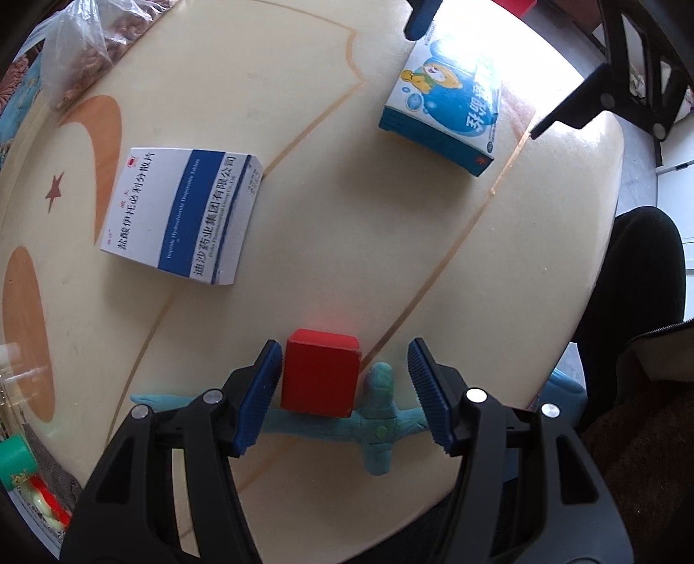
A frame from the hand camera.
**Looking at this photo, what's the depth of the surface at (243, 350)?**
4.9 inches

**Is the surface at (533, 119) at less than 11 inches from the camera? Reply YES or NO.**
YES

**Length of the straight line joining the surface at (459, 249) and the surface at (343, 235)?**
2.4 inches

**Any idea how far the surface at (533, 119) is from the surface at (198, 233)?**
9.0 inches

